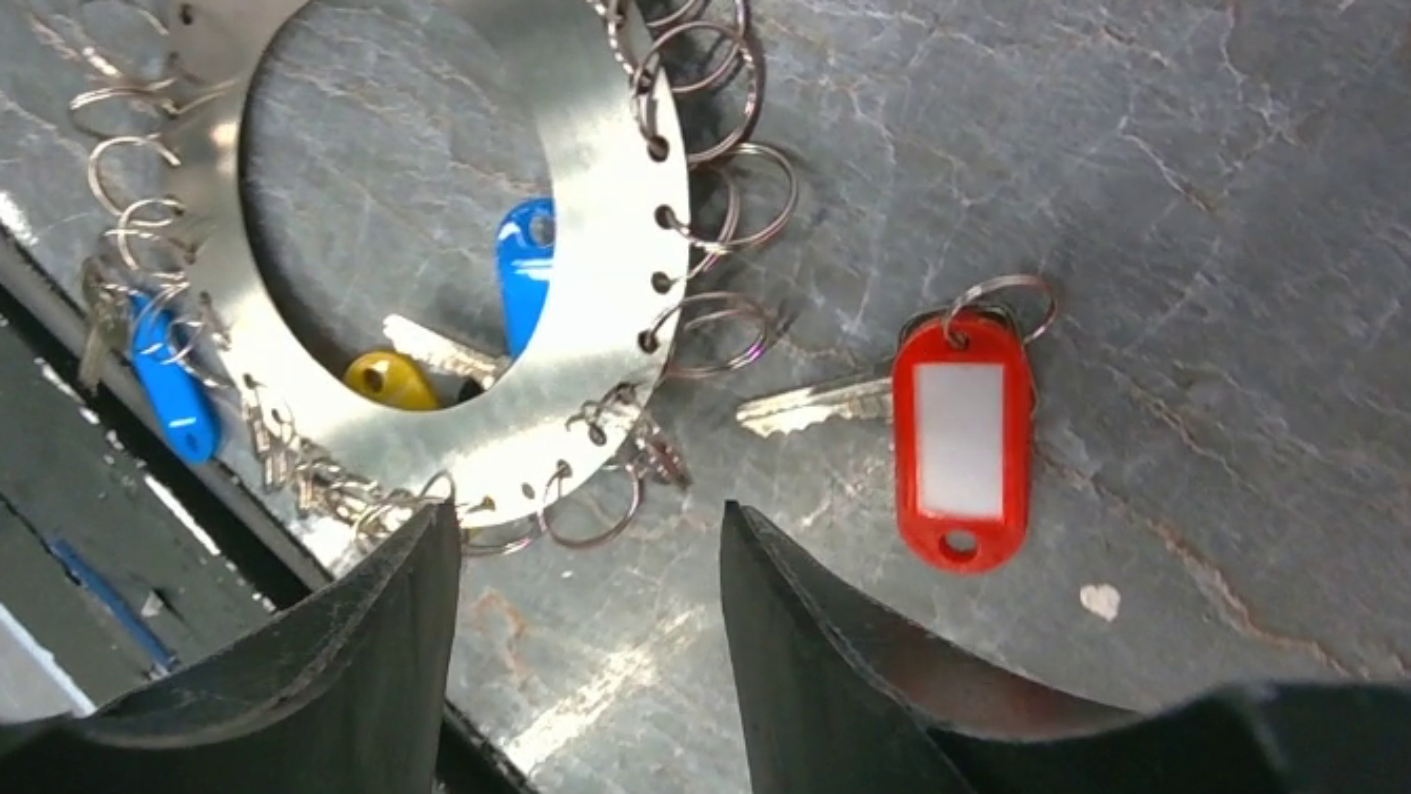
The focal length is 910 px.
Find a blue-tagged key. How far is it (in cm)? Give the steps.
Pixel: (173, 390)
Edges: (132, 296), (205, 460)
Apparent size = √((205 − 132)² + (460 − 296)²) = 180 px
Physical size ≈ 4.7 cm
Distance = focal length × physical size / apparent size = 910 × 4.7 / 180 = 23.8 cm
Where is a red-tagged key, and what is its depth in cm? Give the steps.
Pixel: (961, 375)
Edges: (896, 441), (1030, 441)
Apparent size = 1030 − 896 = 134 px
Physical size ≈ 2.2 cm
Distance = focal length × physical size / apparent size = 910 × 2.2 / 134 = 14.9 cm
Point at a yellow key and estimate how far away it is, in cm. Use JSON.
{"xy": [384, 375], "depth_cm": 21.3}
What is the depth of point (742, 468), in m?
0.183
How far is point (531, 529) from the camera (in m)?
0.213
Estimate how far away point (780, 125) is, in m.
0.155
